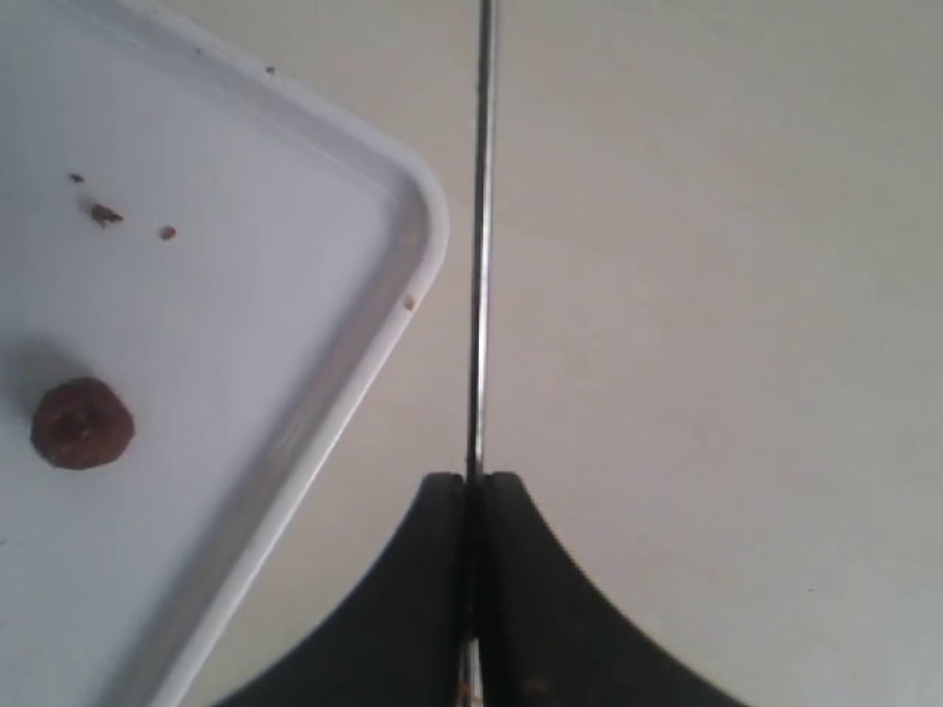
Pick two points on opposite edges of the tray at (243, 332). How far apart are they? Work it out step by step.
True span ≈ 16.8 cm
Edge pixels: (223, 44), (223, 626)
Span in pixels = 626 − 44 = 582 px
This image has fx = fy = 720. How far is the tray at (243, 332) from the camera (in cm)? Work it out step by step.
Distance = focal length × true span / span in pixels = 720 × 16.8 / 582 = 20.8 cm
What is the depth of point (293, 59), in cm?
23.3
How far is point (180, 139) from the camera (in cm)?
22.3
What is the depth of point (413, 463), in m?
0.21
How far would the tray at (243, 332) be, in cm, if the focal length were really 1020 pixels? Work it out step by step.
Distance = focal length × true span / span in pixels = 1020 × 16.8 / 582 = 29.4 cm
